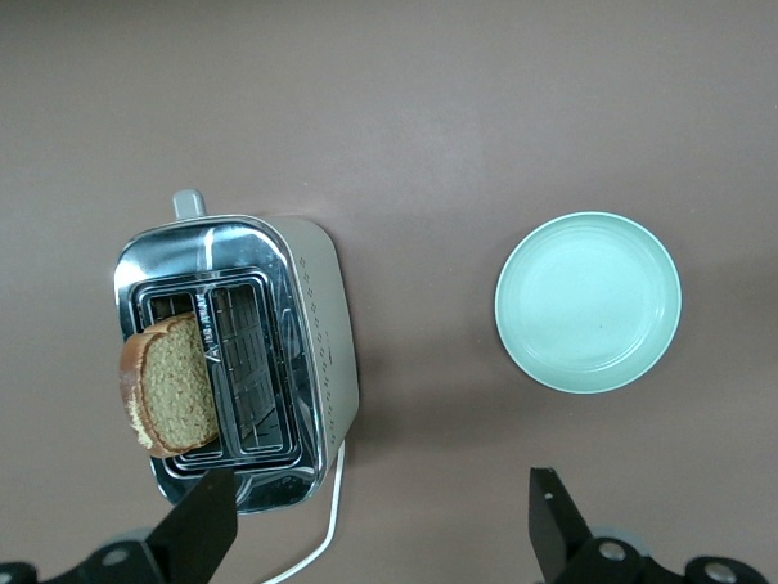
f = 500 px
Operator: Looking at this photo directly, which side of the picture is the pale mint-green plate at (587, 300) on, right or left?
Robot: right
Operator: If the image were cropped to keep only x < width / 2, would the pale mint-green plate at (587, 300) be cut out?
Robot: yes
Operator: Suppose the lens faces north horizontally: is the toaster more to the west or east of the image centre?
Robot: west
